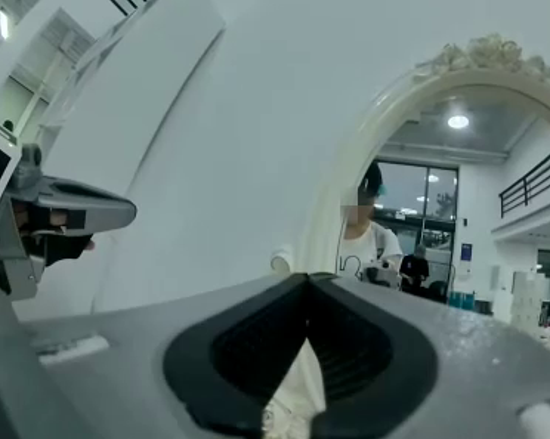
Judging by eye, the spot at pixel <494, 24> is 24 cm from the camera.
Judging by eye, the spot at pixel <250, 220> is 42 cm from the camera.
Judging by eye, the spot at pixel <320, 28> is 46 cm from the camera.
Judging by eye, the spot at pixel <324, 27> is 46 cm from the camera.
Judging by eye, the spot at pixel <206, 254> is 45 cm from the camera.
Judging by eye, the spot at pixel <336, 86> is 40 cm from the camera.
